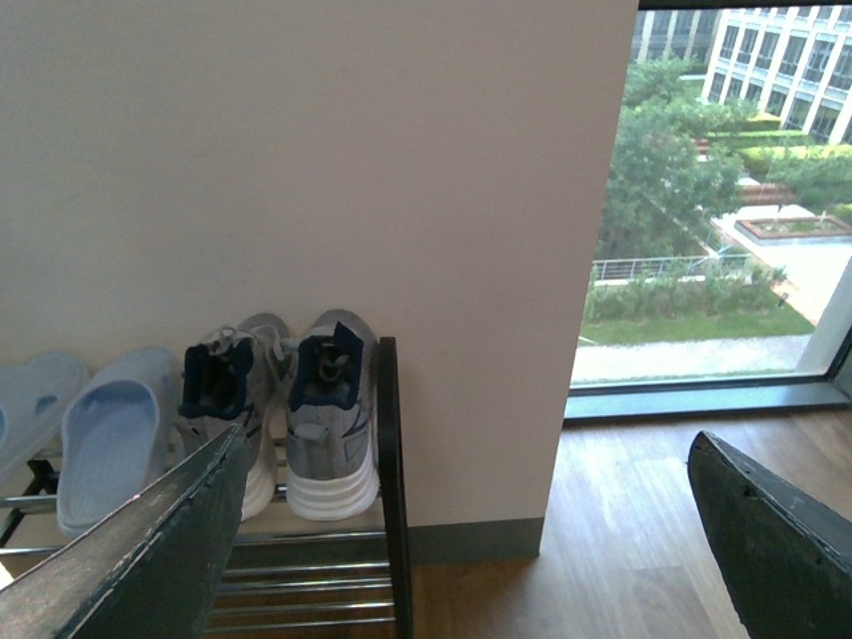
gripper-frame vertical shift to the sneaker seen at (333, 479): Down by 29.5 centimetres
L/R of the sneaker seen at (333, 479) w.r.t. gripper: Left
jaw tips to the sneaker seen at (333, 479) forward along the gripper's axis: 27.2 centimetres
